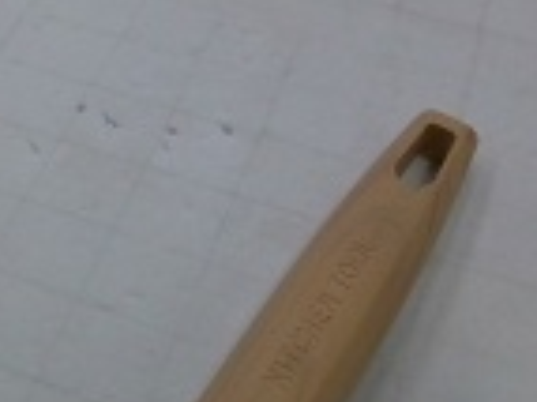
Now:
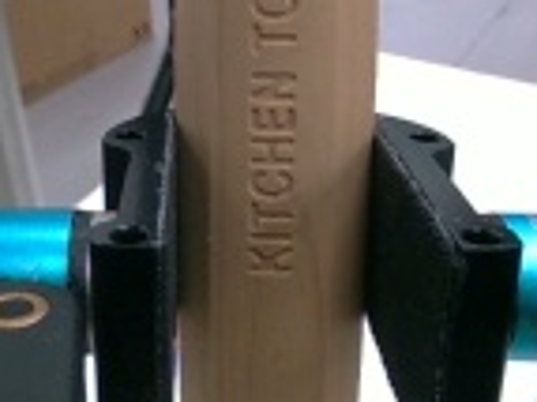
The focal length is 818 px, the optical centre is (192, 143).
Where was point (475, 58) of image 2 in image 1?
out of view
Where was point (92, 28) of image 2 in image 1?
out of view
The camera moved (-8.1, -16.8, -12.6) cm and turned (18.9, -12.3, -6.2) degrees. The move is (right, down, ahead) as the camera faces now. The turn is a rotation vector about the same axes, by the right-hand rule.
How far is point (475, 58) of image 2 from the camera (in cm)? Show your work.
Match in image 1: out of view, so can't triangulate
Depth by eye ≈ 223.0 cm
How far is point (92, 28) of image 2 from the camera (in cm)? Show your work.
Match in image 1: out of view, so can't triangulate
Depth by eye ≈ 222.2 cm
